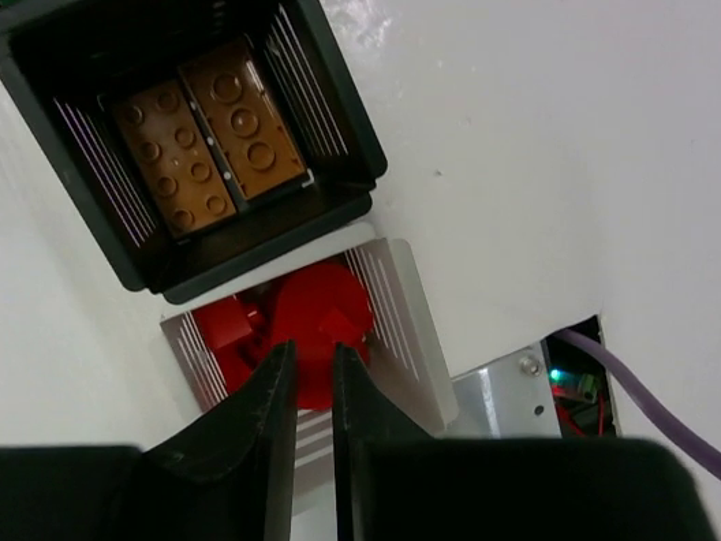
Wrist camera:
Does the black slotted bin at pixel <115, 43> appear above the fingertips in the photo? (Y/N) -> Y.
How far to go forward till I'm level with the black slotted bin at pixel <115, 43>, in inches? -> 3.4 inches.
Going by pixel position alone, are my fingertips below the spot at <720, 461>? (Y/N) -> N.
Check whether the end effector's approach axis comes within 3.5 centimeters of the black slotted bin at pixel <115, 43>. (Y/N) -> N.
